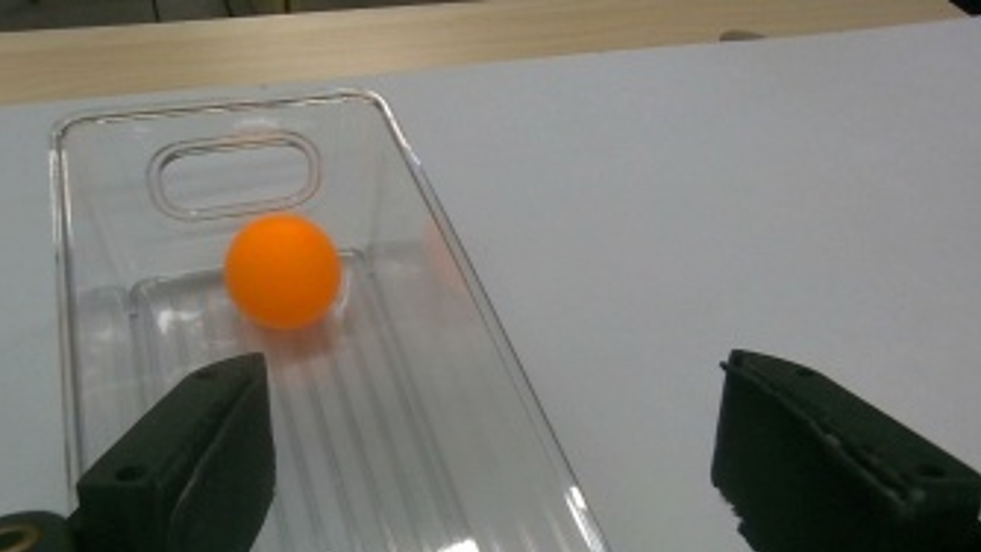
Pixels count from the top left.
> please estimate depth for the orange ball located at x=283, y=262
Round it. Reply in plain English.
The orange ball located at x=283, y=262 appears at a camera distance of 22 cm.
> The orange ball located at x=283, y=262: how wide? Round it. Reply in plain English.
The orange ball located at x=283, y=262 is approximately 4 cm in width.
